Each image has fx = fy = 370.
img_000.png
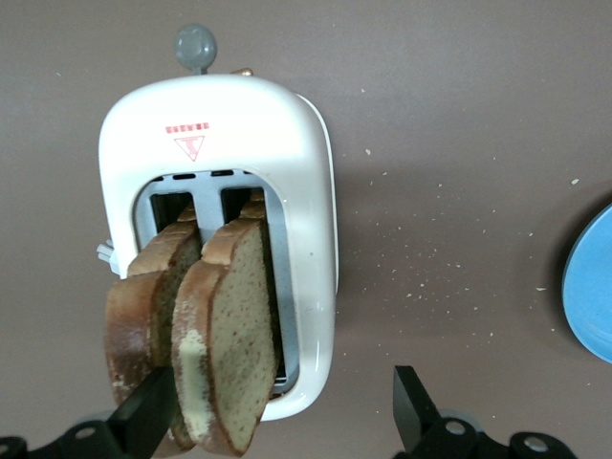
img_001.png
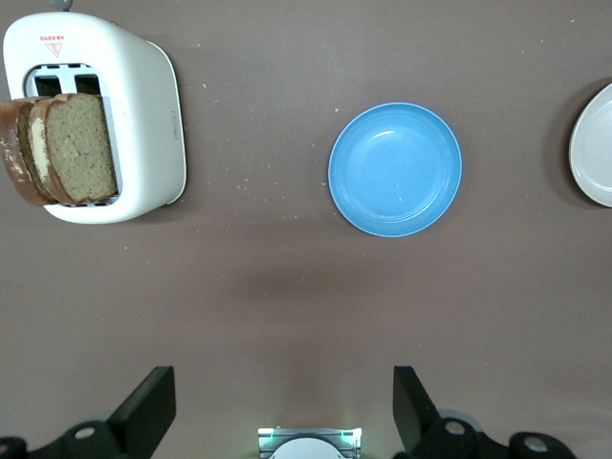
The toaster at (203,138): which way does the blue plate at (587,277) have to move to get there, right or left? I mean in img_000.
left
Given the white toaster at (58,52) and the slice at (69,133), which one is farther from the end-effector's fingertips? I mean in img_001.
the white toaster
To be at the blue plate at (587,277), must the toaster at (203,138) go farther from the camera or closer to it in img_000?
farther
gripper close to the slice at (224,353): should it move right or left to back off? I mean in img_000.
right
